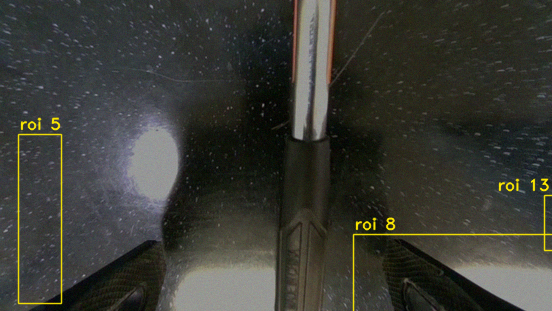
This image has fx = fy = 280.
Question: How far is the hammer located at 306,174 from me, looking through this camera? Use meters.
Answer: 0.084

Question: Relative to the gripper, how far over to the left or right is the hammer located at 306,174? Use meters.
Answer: 0.009 to the right

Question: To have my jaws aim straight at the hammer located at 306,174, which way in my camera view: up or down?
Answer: up

